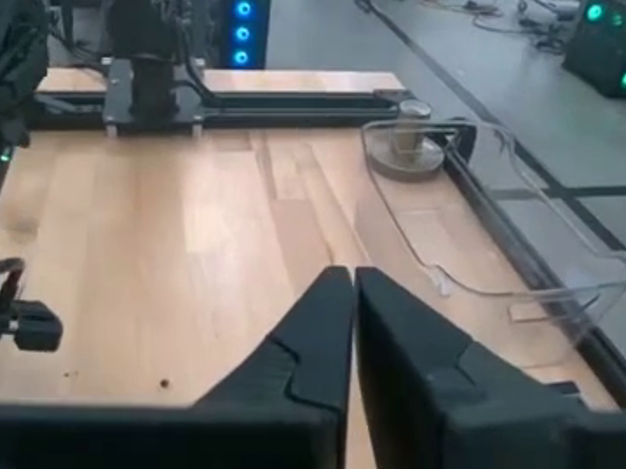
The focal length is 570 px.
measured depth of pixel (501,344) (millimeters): 511
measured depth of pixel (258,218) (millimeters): 613
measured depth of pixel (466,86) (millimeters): 3277
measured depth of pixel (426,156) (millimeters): 733
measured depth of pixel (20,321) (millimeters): 365
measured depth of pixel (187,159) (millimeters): 688
